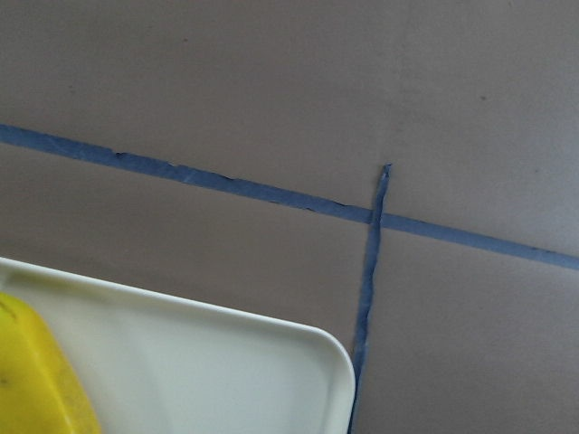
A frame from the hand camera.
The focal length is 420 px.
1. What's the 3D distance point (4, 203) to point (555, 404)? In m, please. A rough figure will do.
That's roughly 0.38m.
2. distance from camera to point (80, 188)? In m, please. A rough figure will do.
0.23m, roughly.
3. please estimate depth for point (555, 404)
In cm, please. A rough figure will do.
I'd say 31cm.
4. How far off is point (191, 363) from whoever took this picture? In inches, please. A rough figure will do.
I'd estimate 9in.
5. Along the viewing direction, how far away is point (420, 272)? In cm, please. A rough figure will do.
Point (420, 272) sits about 29cm away.
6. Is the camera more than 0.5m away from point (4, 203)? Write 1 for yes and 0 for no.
0
